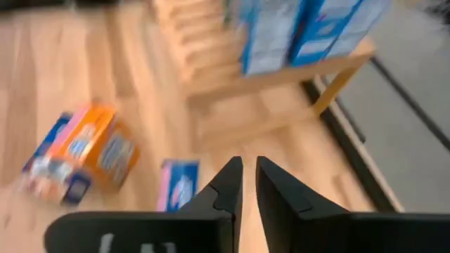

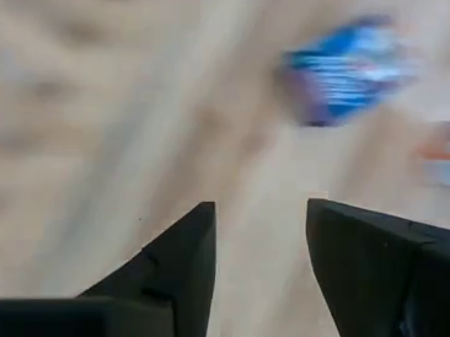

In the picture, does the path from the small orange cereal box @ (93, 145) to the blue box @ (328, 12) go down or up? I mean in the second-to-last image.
up
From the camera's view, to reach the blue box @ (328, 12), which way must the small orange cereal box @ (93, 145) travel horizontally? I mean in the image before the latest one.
right
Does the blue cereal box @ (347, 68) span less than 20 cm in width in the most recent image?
yep
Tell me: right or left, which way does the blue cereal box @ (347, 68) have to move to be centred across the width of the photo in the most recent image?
left
